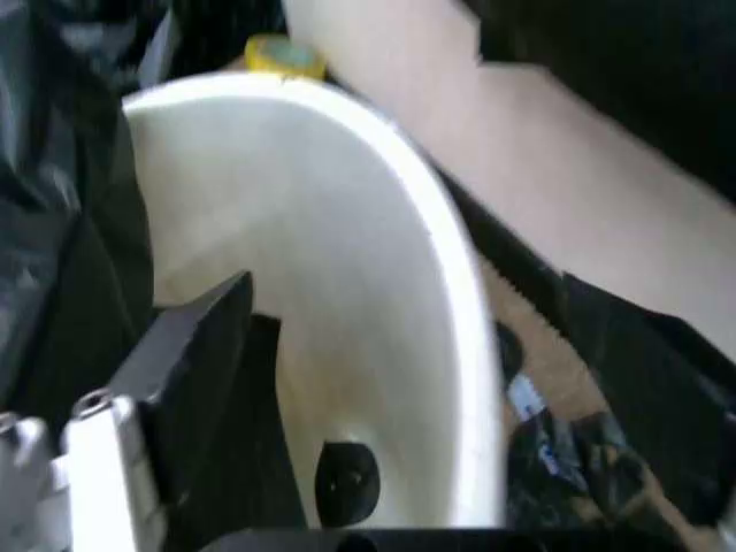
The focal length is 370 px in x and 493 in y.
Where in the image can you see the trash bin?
(344, 229)

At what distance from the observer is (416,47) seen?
15.83 inches

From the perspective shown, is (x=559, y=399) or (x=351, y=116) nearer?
(x=351, y=116)

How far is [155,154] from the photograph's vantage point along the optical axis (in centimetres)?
19.9

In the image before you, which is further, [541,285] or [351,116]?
[541,285]

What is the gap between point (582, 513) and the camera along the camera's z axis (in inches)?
12.23

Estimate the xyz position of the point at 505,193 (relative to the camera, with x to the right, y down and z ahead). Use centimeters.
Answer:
(14.6, -6.6, 38.0)

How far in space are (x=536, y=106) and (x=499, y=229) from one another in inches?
4.77

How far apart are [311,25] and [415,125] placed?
24.8 cm

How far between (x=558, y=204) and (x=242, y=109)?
274 millimetres

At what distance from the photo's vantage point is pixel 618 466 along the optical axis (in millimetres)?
318

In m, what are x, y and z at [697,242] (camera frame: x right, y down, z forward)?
(0.225, -0.019, 0.246)

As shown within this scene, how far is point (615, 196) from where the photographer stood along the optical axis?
0.28 metres

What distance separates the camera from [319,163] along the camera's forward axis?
18.9 cm

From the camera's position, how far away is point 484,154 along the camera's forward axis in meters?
0.38

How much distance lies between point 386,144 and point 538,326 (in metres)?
0.32

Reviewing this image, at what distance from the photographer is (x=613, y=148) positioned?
0.27 metres

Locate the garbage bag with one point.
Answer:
[58,229]

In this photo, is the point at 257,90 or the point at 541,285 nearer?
the point at 257,90
